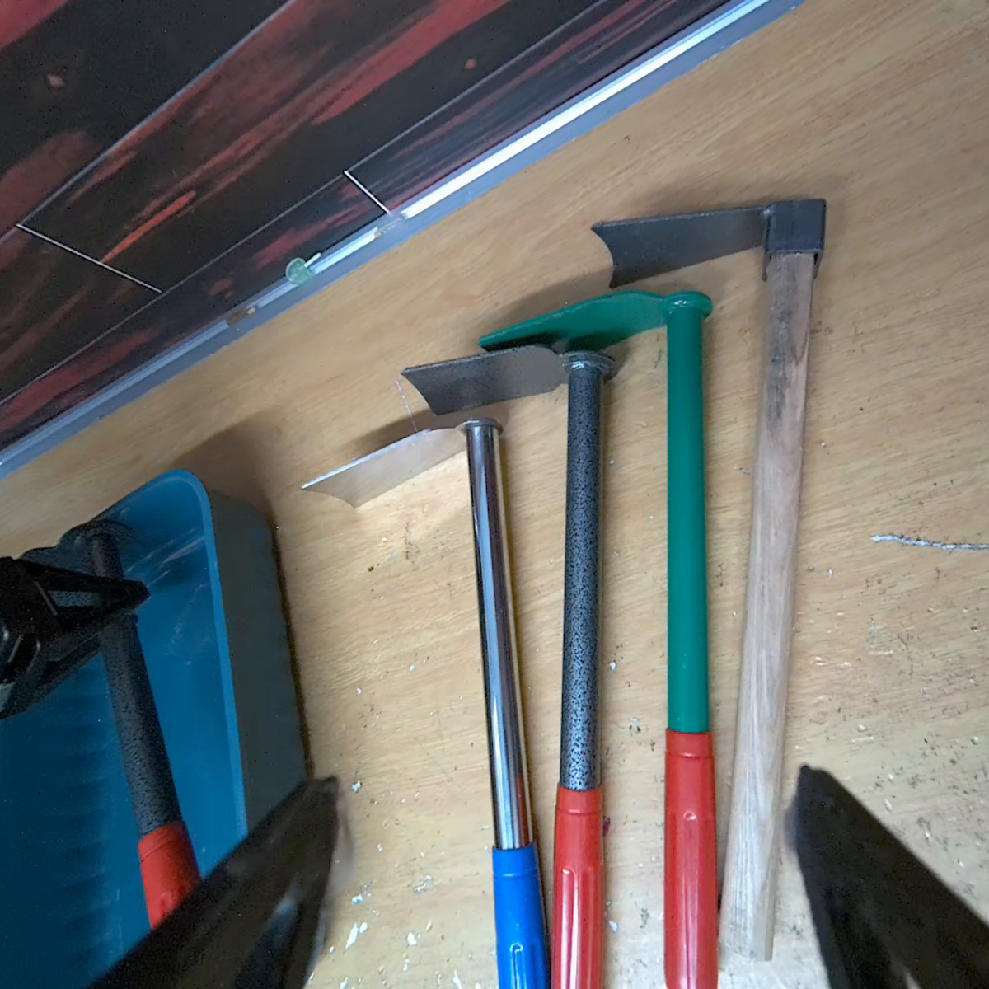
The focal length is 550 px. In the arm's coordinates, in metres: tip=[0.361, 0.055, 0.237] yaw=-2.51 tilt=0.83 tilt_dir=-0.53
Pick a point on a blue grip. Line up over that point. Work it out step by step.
Blue grip: at (520, 904)
Spot straight below the gripper: (719, 711)
Offset right in the picture ~ -0.109 m
Offset up in the picture ~ -0.095 m
Picture right, in the arm's axes = (cos(yaw), sin(yaw)) = (cos(-2.51), sin(-2.51)) = (-0.807, -0.590)
Picture up, in the arm's axes = (-sin(yaw), cos(yaw)) = (0.590, -0.807)
Move = offset right * picture right + offset up * picture up = -0.109 * (-0.807, -0.590) + (-0.095) * (0.590, -0.807) = (0.032, 0.141) m
Goal = tip + move = (0.361, 0.055) + (0.032, 0.141) = (0.393, 0.196) m
Length of the move = sqrt(0.032**2 + 0.141**2) = 0.145 m
Lined up before the move (within 0.02 m)? 0.145 >= 0.02, so no
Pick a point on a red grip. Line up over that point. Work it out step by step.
Red grip: at (691, 760)
Spot straight below the gripper: (719, 711)
Offset right in the picture ~ -0.013 m
Offset up in the picture ~ -0.021 m
Picture right, in the arm's axes = (cos(yaw), sin(yaw)) = (cos(-2.51), sin(-2.51)) = (-0.807, -0.590)
Picture up, in the arm's axes = (-sin(yaw), cos(yaw)) = (0.590, -0.807)
Move = offset right * picture right + offset up * picture up = -0.013 * (-0.807, -0.590) + (-0.021) * (0.590, -0.807) = (-0.002, 0.025) m
Goal = tip + move = (0.361, 0.055) + (-0.002, 0.025) = (0.359, 0.080) m
Length of the move = sqrt((-0.002)**2 + 0.025**2) = 0.025 m
Lined up before the move (within 0.02 m)? 0.025 >= 0.02, so no
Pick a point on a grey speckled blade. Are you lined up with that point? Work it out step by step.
Grey speckled blade: at (520, 372)
Spot straight below the gripper: (719, 711)
Offset right in the picture ~ -0.103 m
Offset up in the picture ~ 0.187 m
Picture right, in the arm's axes = (cos(yaw), sin(yaw)) = (cos(-2.51), sin(-2.51)) = (-0.807, -0.590)
Picture up, in the arm's axes = (-sin(yaw), cos(yaw)) = (0.590, -0.807)
Move = offset right * picture right + offset up * picture up = -0.103 * (-0.807, -0.590) + 0.187 * (0.590, -0.807) = (0.193, -0.090) m
Goal = tip + move = (0.361, 0.055) + (0.193, -0.090) = (0.554, -0.035) m
Length of the move = sqrt(0.193**2 + (-0.090)**2) = 0.213 m
Lined up (within 0.02 m)? 0.213 >= 0.02, so no
